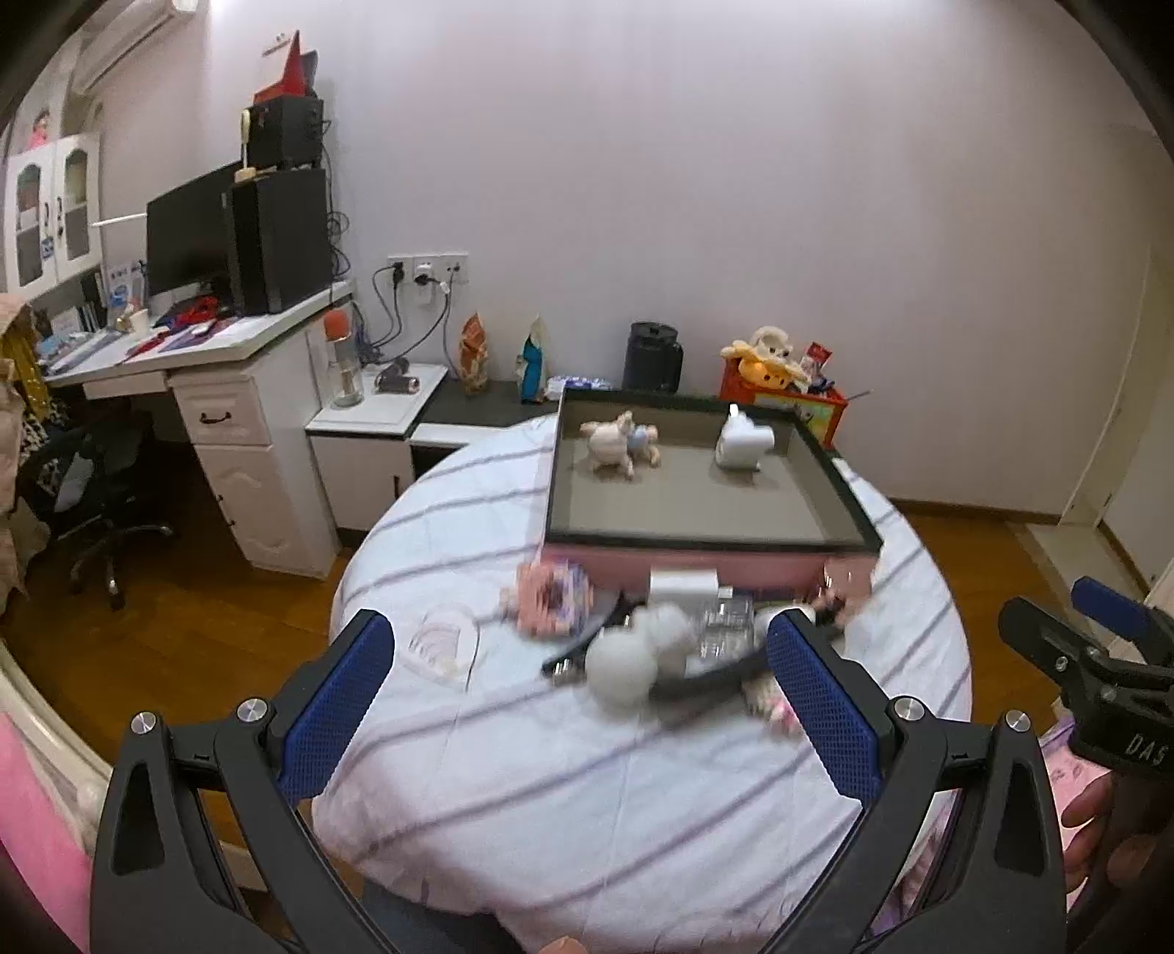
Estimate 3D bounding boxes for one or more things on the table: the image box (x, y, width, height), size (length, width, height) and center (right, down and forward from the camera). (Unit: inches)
1. white plush toy: [584, 604, 115, 103], [2.5, 1.7, 1.7], [1.2, 4.5, 10.3] in

